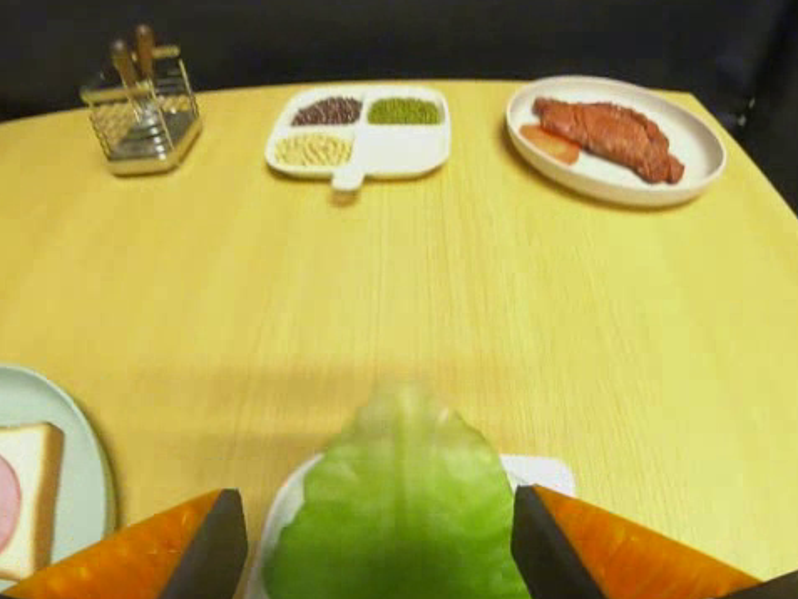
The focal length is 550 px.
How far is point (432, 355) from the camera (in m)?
0.313
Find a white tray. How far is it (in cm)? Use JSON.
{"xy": [402, 153], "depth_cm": 45.1}
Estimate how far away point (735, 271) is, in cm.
34.4
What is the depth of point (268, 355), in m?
0.319
